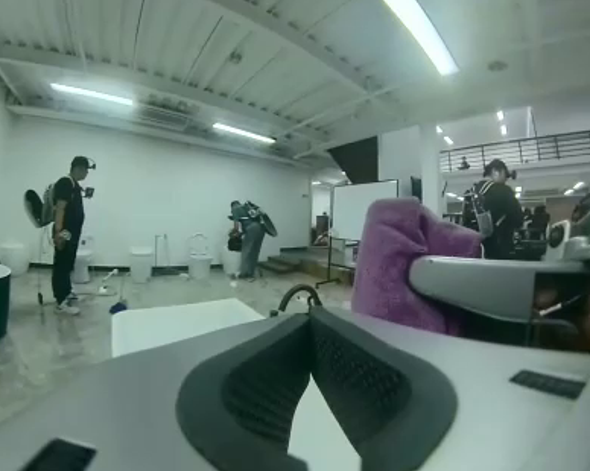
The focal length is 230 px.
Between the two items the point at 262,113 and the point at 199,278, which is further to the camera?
the point at 199,278

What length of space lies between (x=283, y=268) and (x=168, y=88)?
3.715 metres

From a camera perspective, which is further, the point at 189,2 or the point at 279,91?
the point at 279,91

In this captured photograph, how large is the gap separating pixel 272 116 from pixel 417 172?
9.782ft

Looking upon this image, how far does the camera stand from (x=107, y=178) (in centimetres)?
324.7

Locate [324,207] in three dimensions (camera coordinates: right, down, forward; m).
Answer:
(0.762, -0.717, 5.839)

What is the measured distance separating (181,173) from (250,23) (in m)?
3.243

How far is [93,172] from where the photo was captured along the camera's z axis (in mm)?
3100

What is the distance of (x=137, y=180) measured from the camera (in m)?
3.569

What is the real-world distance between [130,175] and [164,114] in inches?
49.03

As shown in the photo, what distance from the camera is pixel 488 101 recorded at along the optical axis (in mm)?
2060

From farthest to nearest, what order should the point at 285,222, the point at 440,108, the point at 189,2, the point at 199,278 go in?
1. the point at 285,222
2. the point at 199,278
3. the point at 440,108
4. the point at 189,2

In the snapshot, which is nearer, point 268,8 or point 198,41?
point 268,8

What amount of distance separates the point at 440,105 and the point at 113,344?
3935 mm

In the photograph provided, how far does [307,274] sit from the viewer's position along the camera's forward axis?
453.8cm

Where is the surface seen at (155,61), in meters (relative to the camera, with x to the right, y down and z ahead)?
(-1.686, -1.986, 2.028)

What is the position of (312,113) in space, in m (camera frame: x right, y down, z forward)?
(0.271, -1.956, 3.348)

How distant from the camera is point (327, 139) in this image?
13.853 feet

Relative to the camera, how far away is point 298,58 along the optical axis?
2056 millimetres

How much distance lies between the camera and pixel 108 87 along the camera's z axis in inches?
89.06

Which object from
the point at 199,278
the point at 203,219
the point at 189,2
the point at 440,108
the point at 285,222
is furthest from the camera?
the point at 285,222

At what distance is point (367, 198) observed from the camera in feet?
10.693

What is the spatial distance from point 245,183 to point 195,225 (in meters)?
1.399
